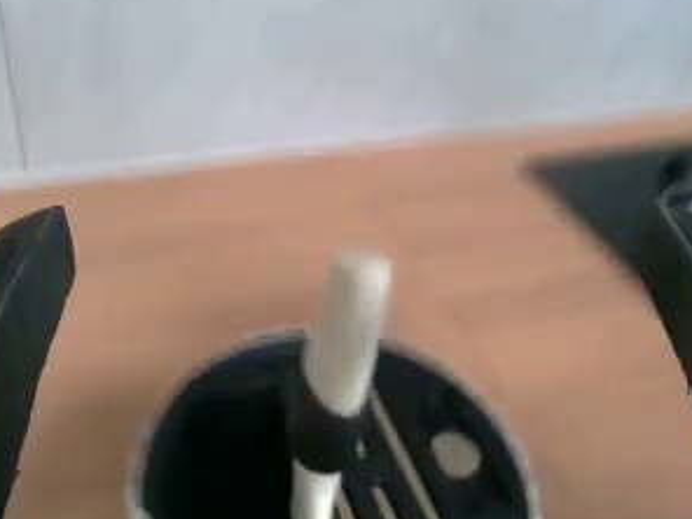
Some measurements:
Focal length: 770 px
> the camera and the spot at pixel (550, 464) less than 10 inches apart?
Nope.
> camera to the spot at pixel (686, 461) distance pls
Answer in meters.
0.576
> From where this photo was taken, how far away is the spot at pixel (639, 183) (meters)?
0.886
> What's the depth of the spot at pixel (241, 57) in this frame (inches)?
27.9
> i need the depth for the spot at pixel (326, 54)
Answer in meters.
0.744
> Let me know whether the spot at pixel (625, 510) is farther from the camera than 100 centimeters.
Nope.
